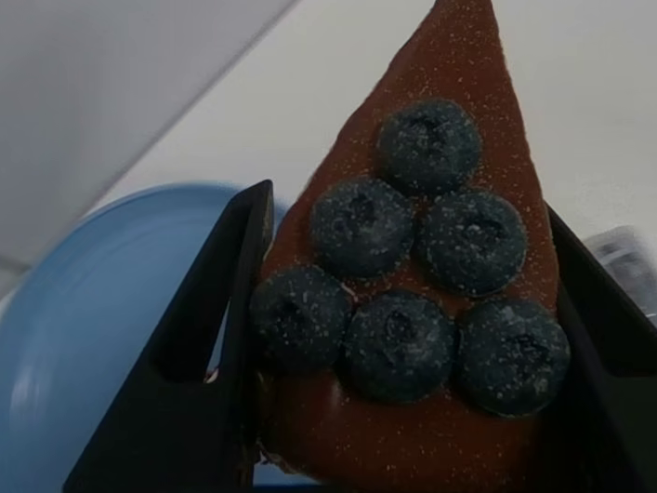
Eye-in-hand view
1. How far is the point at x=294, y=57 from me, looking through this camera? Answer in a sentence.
That's 344 millimeters.
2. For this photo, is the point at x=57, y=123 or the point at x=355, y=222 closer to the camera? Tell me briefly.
The point at x=355, y=222.
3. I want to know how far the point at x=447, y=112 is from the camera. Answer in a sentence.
The camera is 101 millimeters from the point at x=447, y=112.
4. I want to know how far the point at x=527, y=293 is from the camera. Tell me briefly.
Around 98 millimeters.
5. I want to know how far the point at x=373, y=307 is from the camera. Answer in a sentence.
The point at x=373, y=307 sits about 95 millimeters away.
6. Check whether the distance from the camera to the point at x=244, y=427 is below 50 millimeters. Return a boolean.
false
